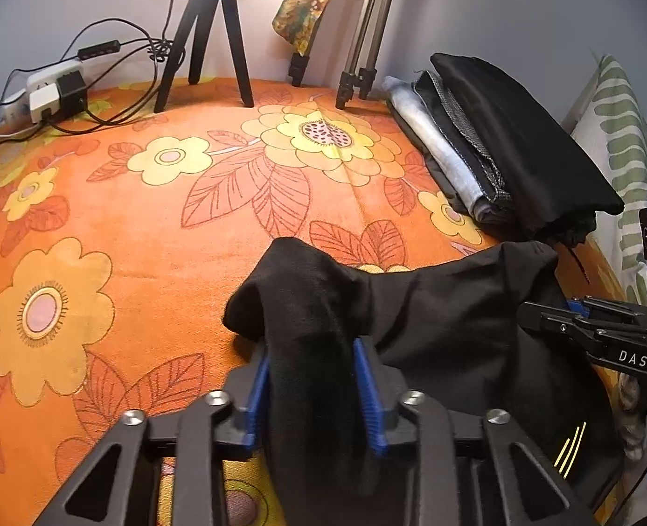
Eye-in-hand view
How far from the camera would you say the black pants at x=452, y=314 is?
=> The camera sees the black pants at x=452, y=314 at a depth of 141 mm.
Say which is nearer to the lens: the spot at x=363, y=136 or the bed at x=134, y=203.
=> Of the two, the spot at x=363, y=136 and the bed at x=134, y=203, the one nearest the camera is the bed at x=134, y=203.
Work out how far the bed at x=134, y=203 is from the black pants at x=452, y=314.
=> From the bed at x=134, y=203 to the black pants at x=452, y=314 it is 211 mm.
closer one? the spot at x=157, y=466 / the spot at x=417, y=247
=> Checking the spot at x=157, y=466 against the spot at x=417, y=247, the one with less depth is the spot at x=157, y=466.
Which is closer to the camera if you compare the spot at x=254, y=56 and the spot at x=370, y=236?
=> Of the spot at x=254, y=56 and the spot at x=370, y=236, nearest the camera position is the spot at x=370, y=236.
